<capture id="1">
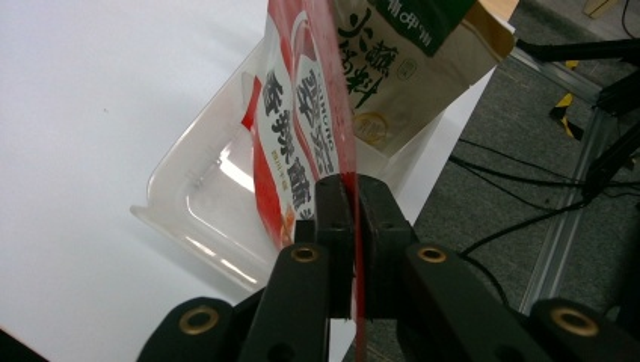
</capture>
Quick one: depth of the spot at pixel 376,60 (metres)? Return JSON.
{"value_m": 0.213}
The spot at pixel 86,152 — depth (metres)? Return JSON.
{"value_m": 0.269}
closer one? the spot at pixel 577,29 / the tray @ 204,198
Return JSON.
{"value": "tray @ 204,198"}
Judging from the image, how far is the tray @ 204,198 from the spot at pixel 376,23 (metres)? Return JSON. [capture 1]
{"value_m": 0.185}
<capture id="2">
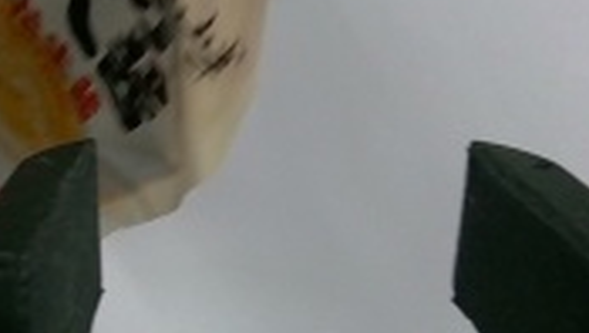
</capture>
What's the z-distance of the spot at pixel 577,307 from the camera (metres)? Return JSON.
{"value_m": 0.079}
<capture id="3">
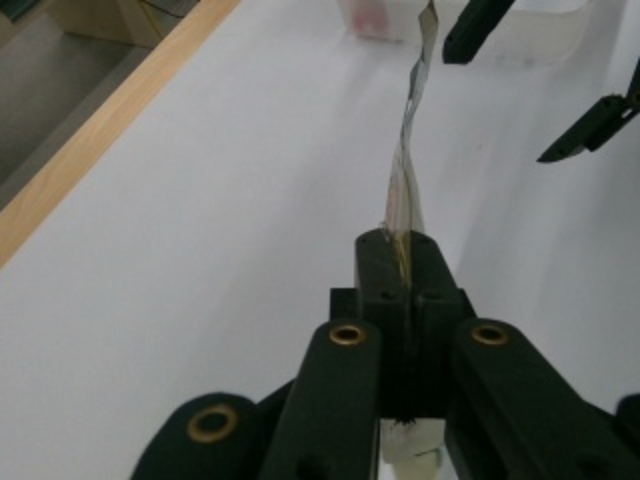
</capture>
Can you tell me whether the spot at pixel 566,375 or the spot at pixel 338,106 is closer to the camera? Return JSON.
{"value": "spot at pixel 566,375"}
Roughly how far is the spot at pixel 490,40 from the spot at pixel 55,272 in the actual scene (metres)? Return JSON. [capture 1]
{"value_m": 0.320}
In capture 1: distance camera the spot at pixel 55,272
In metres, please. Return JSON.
{"value_m": 0.243}
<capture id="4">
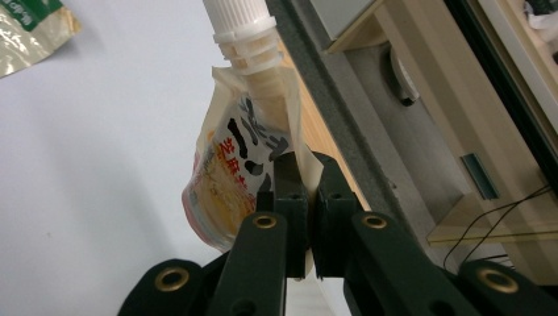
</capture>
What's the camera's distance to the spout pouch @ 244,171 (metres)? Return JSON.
{"value_m": 0.131}
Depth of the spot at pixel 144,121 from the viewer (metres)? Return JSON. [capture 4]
{"value_m": 0.339}
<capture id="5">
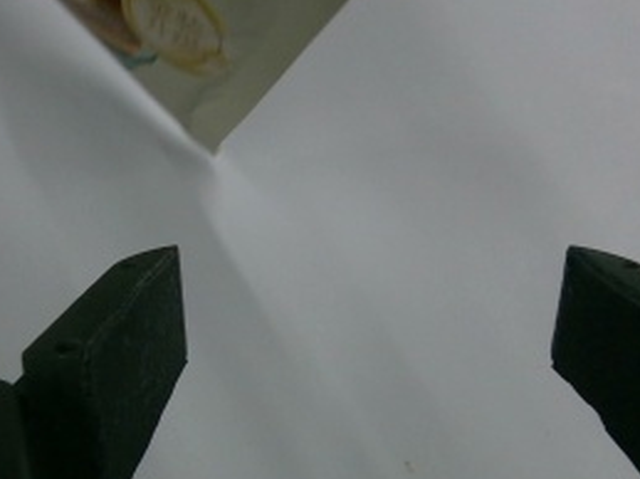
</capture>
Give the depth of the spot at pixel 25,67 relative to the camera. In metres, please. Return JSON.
{"value_m": 0.200}
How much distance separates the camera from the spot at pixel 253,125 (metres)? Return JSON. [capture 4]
{"value_m": 0.108}
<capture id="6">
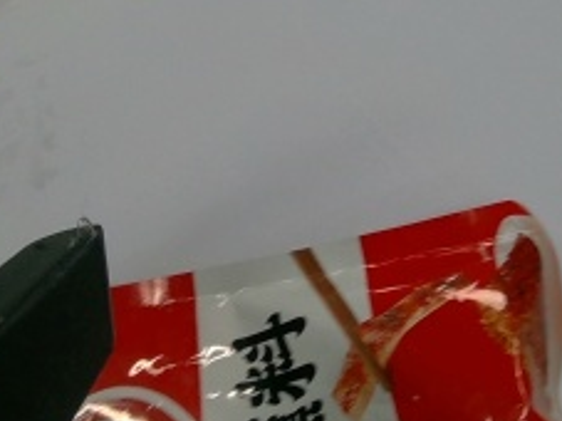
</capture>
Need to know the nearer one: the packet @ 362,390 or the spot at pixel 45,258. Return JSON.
{"value": "spot at pixel 45,258"}
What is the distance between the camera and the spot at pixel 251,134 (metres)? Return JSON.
{"value_m": 0.235}
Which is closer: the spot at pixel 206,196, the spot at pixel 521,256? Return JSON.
{"value": "spot at pixel 521,256"}
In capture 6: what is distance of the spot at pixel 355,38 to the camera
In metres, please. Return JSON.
{"value_m": 0.258}
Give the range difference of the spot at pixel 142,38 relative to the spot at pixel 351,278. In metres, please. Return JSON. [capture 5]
{"value_m": -0.051}
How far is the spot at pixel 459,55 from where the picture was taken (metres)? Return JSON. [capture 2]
{"value_m": 0.331}
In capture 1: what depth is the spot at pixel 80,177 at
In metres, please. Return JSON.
{"value_m": 0.263}
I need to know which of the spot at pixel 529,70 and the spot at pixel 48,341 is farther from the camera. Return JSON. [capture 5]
{"value": "spot at pixel 529,70"}
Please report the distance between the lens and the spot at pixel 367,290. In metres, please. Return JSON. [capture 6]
{"value_m": 0.164}
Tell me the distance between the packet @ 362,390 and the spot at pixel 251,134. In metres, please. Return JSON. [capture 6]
{"value_m": 0.125}
